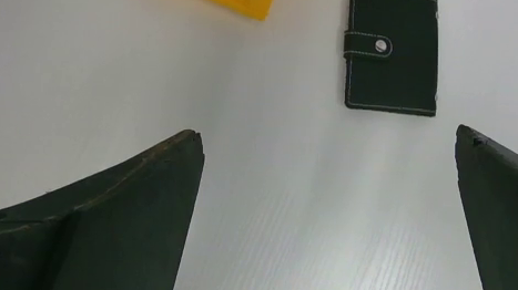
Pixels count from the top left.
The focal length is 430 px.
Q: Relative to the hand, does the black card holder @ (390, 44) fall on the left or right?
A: right
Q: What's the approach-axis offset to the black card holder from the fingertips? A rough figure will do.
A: 7 in
